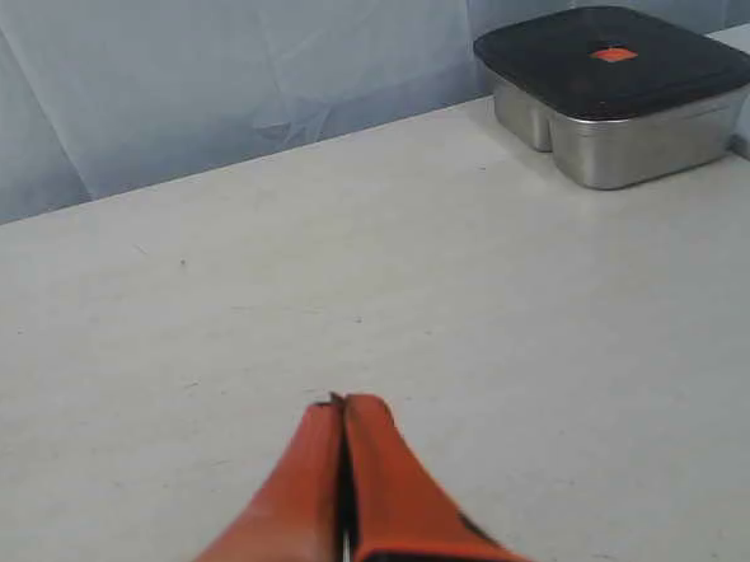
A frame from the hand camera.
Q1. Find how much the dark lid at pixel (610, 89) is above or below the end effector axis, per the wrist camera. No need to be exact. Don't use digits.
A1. Up: four centimetres.

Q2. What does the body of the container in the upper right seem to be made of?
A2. Shiny metal, likely stainless steel

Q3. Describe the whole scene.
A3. A pale, slightly marked tabletop fills most of the view, with a pale bluish-grey sheet behind it. A silvery container with a black lid sits at the upper right. Orange gripper fingers reach in from the bottom of the frame.

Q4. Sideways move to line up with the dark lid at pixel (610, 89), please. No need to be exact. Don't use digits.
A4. Right: twenty centimetres.

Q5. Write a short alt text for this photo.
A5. Orange gripper fingers point across a pale tabletop with a lidded container at the far right.

